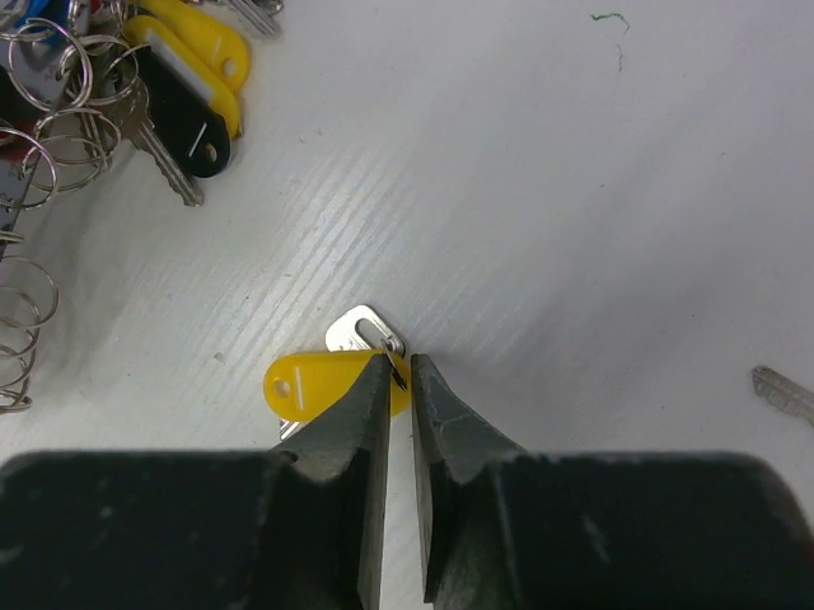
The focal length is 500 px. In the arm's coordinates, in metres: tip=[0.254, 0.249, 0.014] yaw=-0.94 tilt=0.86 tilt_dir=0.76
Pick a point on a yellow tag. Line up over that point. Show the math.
Yellow tag: pixel (307, 381)
Going straight down, the gripper lands at: (402, 361)
Gap right in the image ≈ -0.030 m
Gap up in the image ≈ -0.008 m
Image right, in the arm's axes = (cos(yaw), sin(yaw)) = (cos(-0.94), sin(-0.94)) = (0.590, -0.808)
Image up, in the arm's axes = (-sin(yaw), cos(yaw)) = (0.808, 0.590)
Move = gap right × image right + gap up × image up = -0.030 × (0.590, -0.808) + (-0.008) × (0.808, 0.590) = (-0.024, 0.020) m
Goal = tip + move = (0.254, 0.249) + (-0.024, 0.020) = (0.230, 0.269) m
Length of the move = √((-0.024)² + 0.020²) = 0.031 m
Lined up before moving (within 0.02 m)? 0.031 ≥ 0.02, so no
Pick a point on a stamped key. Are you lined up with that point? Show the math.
Stamped key: pixel (131, 115)
Going straight down, the gripper lands at: (402, 361)
Gap right in the image ≈ -0.087 m
Gap up in the image ≈ 0.077 m
Image right, in the arm's axes = (cos(yaw), sin(yaw)) = (cos(-0.94), sin(-0.94)) = (0.590, -0.808)
Image up, in the arm's axes = (-sin(yaw), cos(yaw)) = (0.808, 0.590)
Move = gap right × image right + gap up × image up = -0.087 × (0.590, -0.808) + 0.077 × (0.808, 0.590) = (0.011, 0.116) m
Goal = tip + move = (0.254, 0.249) + (0.011, 0.116) = (0.265, 0.365) m
Length of the move = √(0.011² + 0.116²) = 0.117 m
Lined up (within 0.02 m)? 0.117 ≥ 0.02, so no
